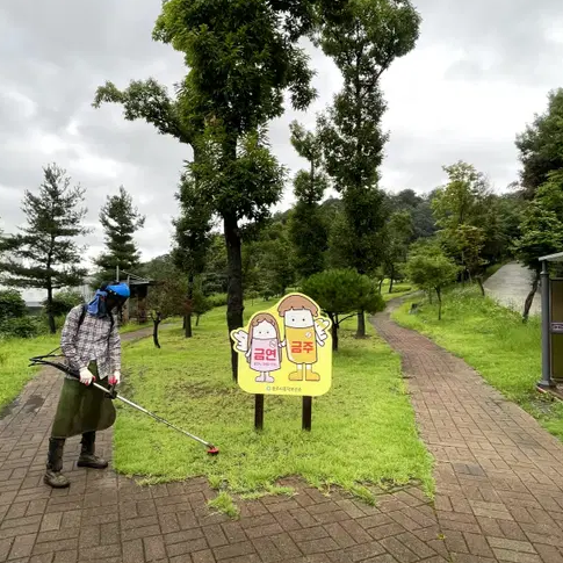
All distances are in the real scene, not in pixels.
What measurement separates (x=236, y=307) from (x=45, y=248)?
16433mm

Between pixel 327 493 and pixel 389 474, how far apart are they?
634 mm

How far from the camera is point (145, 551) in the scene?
7.84ft

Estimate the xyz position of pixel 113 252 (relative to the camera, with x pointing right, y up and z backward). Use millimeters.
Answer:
(-11891, 2045, -28639)

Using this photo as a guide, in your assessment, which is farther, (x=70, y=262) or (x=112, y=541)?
(x=70, y=262)

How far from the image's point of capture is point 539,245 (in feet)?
42.4

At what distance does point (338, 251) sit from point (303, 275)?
3202 millimetres

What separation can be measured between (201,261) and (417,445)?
11.9 meters

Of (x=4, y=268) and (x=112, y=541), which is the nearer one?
(x=112, y=541)

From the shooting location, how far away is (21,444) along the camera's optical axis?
13.8 feet

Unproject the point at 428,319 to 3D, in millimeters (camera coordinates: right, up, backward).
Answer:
(6446, -1694, -19055)

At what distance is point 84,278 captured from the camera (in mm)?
20047

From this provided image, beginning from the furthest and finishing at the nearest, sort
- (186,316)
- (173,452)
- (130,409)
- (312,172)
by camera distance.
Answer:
(312,172) > (186,316) > (130,409) > (173,452)

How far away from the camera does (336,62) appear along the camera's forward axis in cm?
1397

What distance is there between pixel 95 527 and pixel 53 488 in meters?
0.82

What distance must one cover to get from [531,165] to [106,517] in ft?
103

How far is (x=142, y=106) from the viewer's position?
1316cm

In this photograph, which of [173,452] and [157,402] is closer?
[173,452]

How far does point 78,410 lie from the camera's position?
3.40 metres

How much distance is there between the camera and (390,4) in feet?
44.0

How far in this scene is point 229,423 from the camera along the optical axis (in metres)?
4.80

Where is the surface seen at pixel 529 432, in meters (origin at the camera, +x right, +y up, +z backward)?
(2.75, -1.69, -4.89)

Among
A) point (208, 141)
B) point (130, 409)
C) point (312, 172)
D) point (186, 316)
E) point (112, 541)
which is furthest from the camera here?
point (312, 172)
